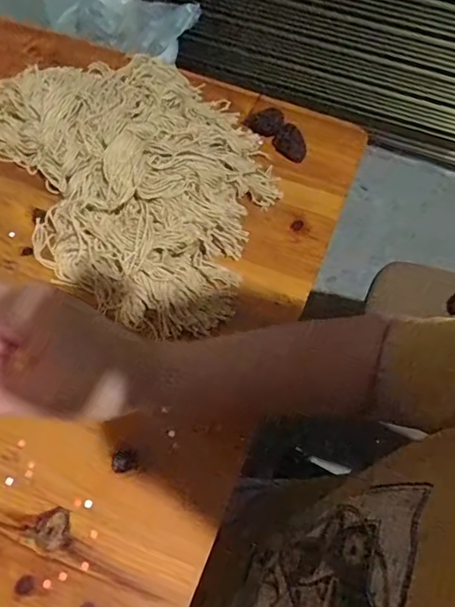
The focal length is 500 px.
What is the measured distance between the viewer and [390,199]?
147.9 centimetres

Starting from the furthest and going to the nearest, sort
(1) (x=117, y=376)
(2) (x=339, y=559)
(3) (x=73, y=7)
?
(3) (x=73, y=7)
(2) (x=339, y=559)
(1) (x=117, y=376)

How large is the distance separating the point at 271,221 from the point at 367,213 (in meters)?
1.00

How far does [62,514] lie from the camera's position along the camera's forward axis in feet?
1.21

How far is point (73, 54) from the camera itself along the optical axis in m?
0.67

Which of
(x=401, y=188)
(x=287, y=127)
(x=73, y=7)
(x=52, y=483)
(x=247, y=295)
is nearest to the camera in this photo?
(x=52, y=483)

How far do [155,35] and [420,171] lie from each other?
83.6 cm

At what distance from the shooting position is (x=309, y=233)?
1.701 ft

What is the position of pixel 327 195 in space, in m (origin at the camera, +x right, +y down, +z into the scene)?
(0.108, -0.118, 0.545)

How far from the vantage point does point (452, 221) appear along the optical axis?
57.85 inches

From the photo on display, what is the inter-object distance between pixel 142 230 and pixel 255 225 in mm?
128

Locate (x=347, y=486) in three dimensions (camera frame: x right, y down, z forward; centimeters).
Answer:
(8.3, 12.5, 35.2)

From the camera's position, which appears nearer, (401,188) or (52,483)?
(52,483)

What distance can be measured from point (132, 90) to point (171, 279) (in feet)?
0.80

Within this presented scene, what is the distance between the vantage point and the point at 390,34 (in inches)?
15.20

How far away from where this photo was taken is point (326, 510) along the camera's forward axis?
0.36 m

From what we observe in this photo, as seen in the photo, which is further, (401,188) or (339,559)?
(401,188)

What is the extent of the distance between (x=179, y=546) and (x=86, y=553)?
6.6cm

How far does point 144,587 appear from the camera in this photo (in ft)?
1.15

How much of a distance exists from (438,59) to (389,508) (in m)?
0.34

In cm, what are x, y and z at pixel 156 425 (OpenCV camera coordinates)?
(-5.7, 9.8, 40.1)

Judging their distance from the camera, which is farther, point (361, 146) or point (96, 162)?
point (361, 146)

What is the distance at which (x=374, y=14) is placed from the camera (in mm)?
366
